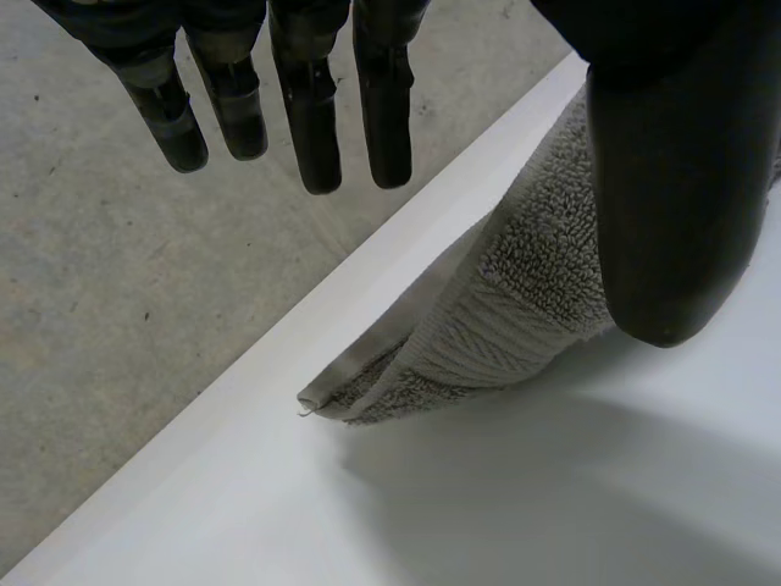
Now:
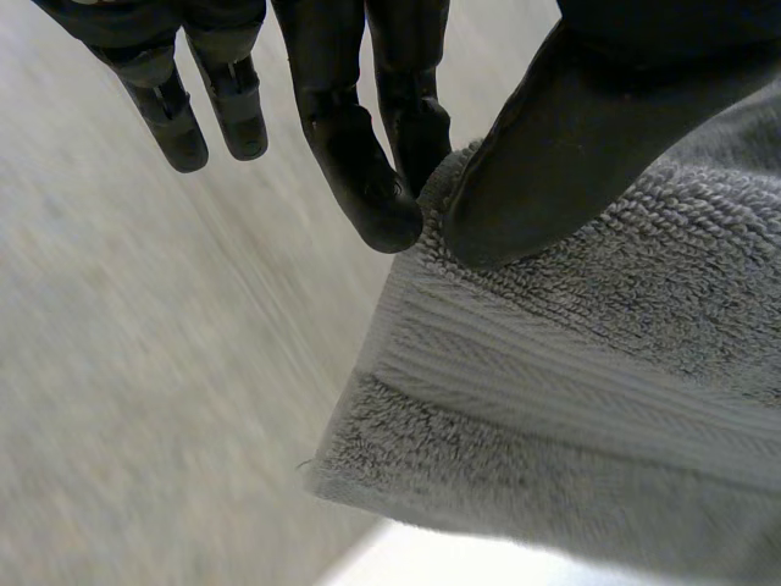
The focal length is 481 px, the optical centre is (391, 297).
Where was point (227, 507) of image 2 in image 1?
[166, 263]
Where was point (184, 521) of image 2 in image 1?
[125, 277]
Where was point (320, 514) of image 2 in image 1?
[262, 269]
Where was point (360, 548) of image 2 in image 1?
[305, 298]
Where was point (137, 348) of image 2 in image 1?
[31, 101]
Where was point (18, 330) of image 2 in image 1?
out of view
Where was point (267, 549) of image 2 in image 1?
[214, 301]
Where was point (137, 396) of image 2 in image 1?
[45, 153]
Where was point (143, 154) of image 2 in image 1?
out of view
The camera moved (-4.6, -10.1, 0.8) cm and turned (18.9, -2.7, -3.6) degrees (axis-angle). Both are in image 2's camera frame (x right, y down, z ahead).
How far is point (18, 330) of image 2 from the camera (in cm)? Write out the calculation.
In image 1: out of view, so can't triangulate
Depth ≈ 46.1 cm
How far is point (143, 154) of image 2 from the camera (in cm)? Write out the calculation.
In image 1: out of view, so can't triangulate
Depth ≈ 54.3 cm
